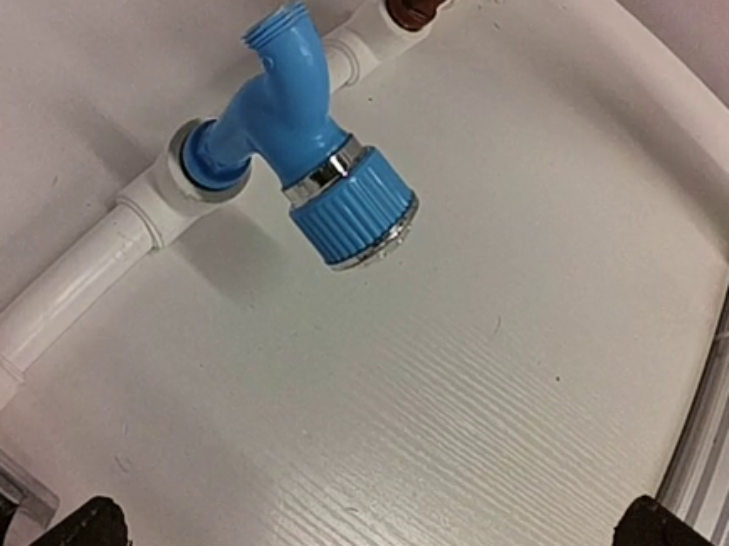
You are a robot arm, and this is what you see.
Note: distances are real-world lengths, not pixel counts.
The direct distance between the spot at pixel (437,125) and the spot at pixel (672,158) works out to 0.217 meters.
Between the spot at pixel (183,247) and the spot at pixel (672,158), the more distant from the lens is the spot at pixel (672,158).
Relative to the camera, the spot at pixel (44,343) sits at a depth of 0.219 meters.
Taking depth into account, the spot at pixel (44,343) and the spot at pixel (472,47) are 0.331 meters apart.
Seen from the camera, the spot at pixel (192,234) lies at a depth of 0.274 meters.
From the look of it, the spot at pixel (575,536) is 0.278 meters from the camera.
